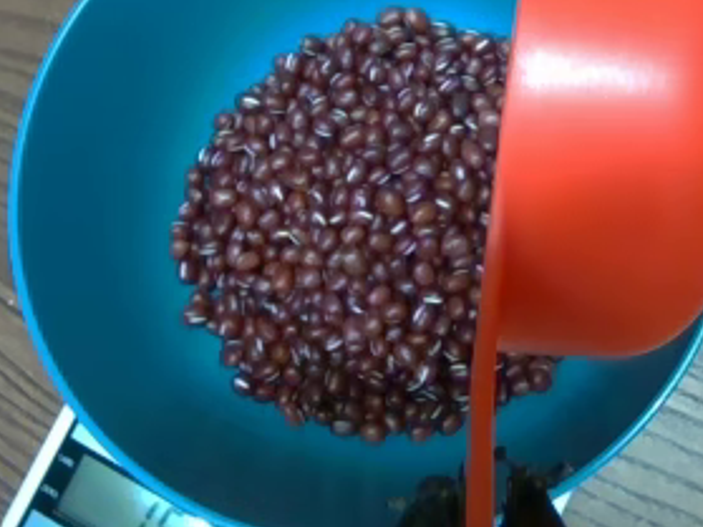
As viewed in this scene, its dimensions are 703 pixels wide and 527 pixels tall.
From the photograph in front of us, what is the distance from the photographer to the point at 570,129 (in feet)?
0.302

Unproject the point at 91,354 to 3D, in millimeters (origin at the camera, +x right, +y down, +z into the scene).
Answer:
(-58, 21, 203)

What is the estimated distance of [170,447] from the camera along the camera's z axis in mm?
198

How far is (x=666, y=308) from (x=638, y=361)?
0.090m

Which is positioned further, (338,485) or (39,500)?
(39,500)

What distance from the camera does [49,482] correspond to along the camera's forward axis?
277mm

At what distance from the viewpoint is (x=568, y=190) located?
9.4cm

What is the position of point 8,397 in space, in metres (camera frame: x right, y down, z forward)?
(-0.114, 0.045, 0.305)

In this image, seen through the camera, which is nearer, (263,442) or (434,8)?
(263,442)

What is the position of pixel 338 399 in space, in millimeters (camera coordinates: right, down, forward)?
(-2, 37, 230)

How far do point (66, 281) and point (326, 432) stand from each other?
0.077m

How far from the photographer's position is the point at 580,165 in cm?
9.3

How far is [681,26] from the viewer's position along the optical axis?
9.2cm

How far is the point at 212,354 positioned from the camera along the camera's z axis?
0.779 feet

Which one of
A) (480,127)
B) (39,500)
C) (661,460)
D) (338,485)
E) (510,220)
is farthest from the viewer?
(39,500)

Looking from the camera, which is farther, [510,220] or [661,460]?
[661,460]

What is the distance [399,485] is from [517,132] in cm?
13.9

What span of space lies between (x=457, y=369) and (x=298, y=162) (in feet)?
0.241

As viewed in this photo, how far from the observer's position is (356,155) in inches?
9.22

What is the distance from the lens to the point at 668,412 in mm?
257

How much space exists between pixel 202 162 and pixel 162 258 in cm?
3.0

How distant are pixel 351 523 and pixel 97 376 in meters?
0.067

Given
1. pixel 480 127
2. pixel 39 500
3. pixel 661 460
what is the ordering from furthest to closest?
1. pixel 39 500
2. pixel 661 460
3. pixel 480 127
